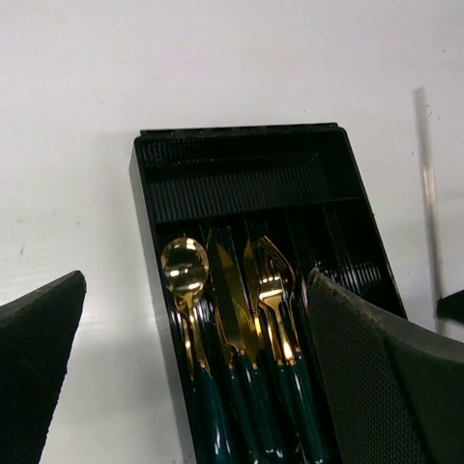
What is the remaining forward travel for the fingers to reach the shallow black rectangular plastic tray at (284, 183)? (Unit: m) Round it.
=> 0.22 metres or so.
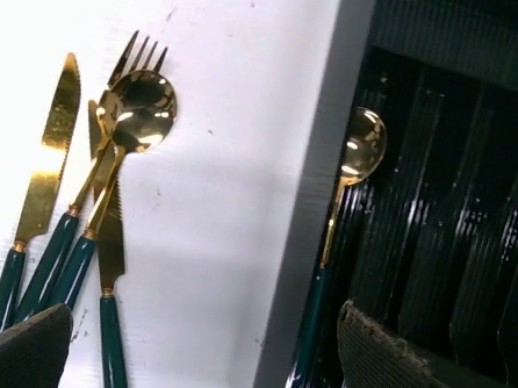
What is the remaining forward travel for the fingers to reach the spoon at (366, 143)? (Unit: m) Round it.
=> 0.15 metres or so.
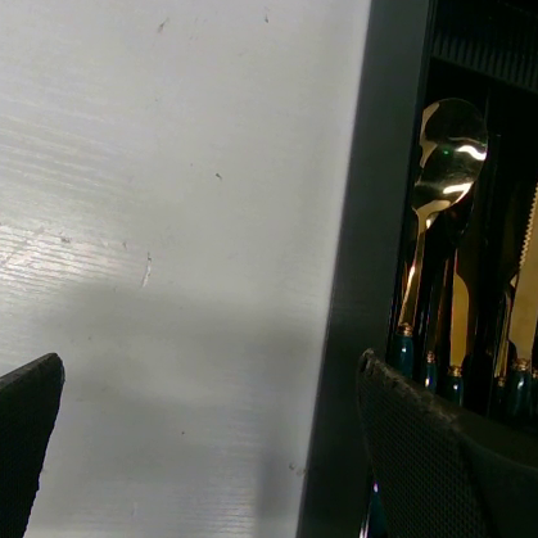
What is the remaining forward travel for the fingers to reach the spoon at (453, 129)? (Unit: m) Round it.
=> 0.11 metres or so.
